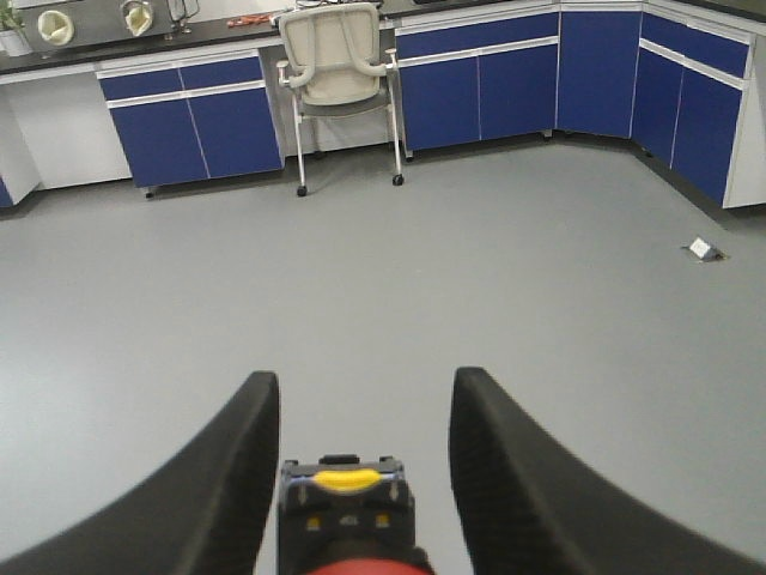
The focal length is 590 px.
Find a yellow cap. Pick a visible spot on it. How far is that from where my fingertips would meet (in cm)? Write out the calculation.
Where the fingertips would meet: at (369, 410), depth: about 12.0 cm
Yellow cap: at (354, 479), depth: about 13.4 cm
Ahead = object depth - fingertip depth = 13.4 - 12.0 = 1.4 cm
Right of the fingertips: about -0.3 cm
Down from the fingertips: about 1.9 cm
Distance = sqrt(ahead^2 + right^2 + down^2) = sqrt(1.4^2 + (-0.3)^2 + 1.9^2) = 2.4 cm
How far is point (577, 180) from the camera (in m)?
2.693
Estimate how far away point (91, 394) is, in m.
1.815
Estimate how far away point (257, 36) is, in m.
2.801
